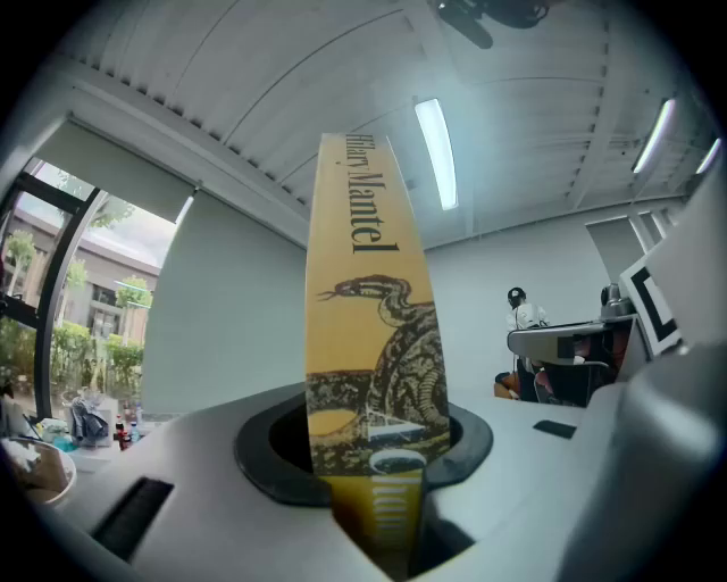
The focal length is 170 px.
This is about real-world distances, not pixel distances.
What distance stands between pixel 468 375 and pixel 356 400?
106.65 inches

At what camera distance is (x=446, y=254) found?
2649 mm

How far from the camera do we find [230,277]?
1.371 m

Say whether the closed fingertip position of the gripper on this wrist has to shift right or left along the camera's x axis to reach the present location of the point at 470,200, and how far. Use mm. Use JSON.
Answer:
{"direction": "right", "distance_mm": 1335}

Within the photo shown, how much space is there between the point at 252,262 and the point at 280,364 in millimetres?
1115

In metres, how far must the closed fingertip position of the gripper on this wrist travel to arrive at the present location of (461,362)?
2.627

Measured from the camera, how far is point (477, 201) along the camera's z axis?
1.928 meters

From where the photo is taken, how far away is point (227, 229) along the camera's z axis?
1.402m

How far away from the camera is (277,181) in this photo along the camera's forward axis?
5.450 feet

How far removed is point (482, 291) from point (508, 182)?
5.037 ft

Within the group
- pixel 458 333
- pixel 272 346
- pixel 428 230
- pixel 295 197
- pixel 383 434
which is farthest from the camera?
pixel 428 230

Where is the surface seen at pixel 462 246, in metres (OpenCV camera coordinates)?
(1.637, -0.751, 2.541)

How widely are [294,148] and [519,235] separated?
324.9 cm

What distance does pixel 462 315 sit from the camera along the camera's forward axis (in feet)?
7.543

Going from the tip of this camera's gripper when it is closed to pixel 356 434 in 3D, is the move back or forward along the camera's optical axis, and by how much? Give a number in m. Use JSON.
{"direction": "back", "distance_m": 0.053}

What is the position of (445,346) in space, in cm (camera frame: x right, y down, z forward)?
(120.6, 79.5, 230.2)

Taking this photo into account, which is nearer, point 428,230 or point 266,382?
point 266,382

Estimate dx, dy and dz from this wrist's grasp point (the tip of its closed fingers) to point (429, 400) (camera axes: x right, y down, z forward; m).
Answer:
(0.019, -0.010, -0.051)

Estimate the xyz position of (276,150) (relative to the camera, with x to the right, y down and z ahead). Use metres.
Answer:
(-0.856, -1.400, 1.308)

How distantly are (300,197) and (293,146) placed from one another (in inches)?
26.91

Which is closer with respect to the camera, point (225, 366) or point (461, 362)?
point (225, 366)

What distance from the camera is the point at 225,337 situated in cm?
122.5

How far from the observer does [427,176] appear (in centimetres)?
168.6

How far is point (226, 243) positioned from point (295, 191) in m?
1.016

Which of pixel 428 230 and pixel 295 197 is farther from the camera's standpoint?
pixel 428 230

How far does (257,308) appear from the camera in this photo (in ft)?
5.137

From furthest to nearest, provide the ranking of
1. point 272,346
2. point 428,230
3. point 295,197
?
point 428,230 → point 295,197 → point 272,346
